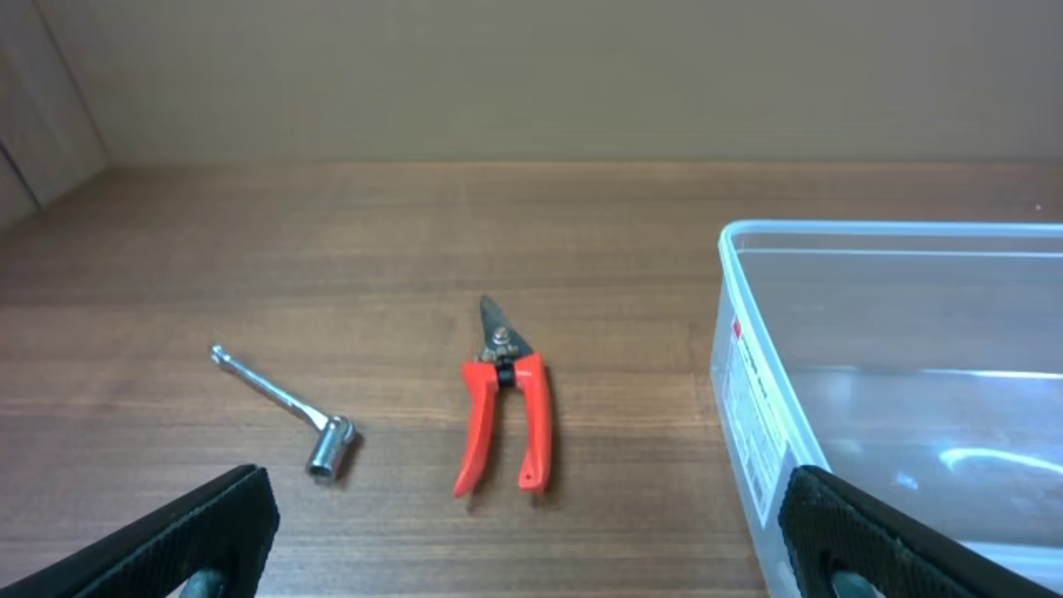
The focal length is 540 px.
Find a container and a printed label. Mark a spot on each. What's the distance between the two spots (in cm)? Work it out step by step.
Container: at (887, 356), depth ≈ 32.6 cm
Printed label: at (751, 391), depth ≈ 22.1 cm
Difference across the image ≈ 12.6 cm
Depth difference = 32.6 - 22.1 = 10.5 cm
Distance = √(difference across the image² + depth difference²) = √(12.6² + 10.5²) = 16.4 cm
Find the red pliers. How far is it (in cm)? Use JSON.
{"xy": [507, 366], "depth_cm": 33.9}
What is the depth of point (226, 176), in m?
0.609
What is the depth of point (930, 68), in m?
0.539
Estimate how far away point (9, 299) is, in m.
0.430
